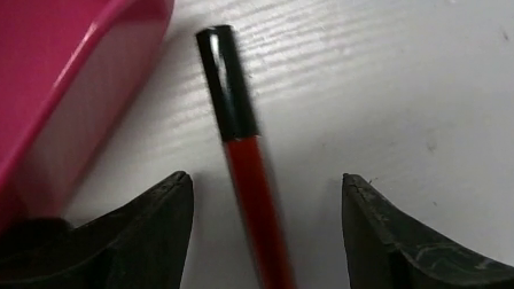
Give me the range from the camera to the lipstick at x=248, y=174. Use cm. Answer in a sentence. Answer: The depth is 15.3 cm.
How much do the fingers need to go left or right to get in line with the lipstick at x=248, y=174 in cm? Tell me briefly. Answer: Something like 0.6 cm to the left.
